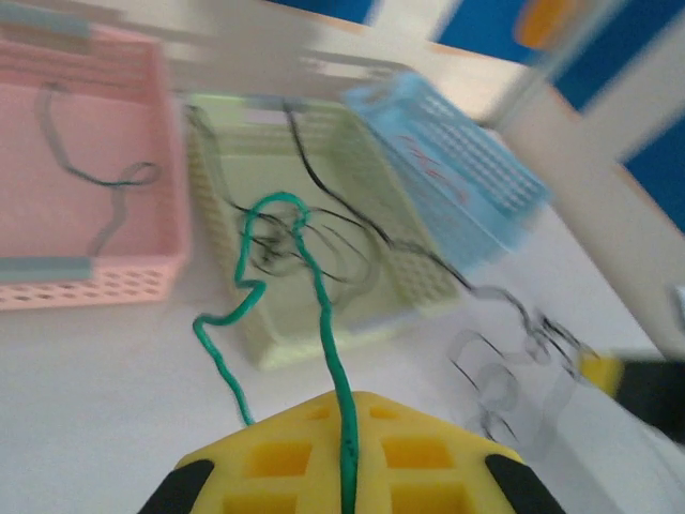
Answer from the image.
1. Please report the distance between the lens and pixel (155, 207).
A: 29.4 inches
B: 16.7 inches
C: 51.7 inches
B
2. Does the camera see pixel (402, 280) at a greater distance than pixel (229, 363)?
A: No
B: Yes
B
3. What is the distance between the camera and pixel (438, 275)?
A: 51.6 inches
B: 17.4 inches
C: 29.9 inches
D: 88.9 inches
B
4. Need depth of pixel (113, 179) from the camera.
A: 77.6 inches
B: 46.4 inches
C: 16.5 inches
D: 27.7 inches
C
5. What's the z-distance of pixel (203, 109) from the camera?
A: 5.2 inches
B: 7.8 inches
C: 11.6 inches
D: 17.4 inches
D
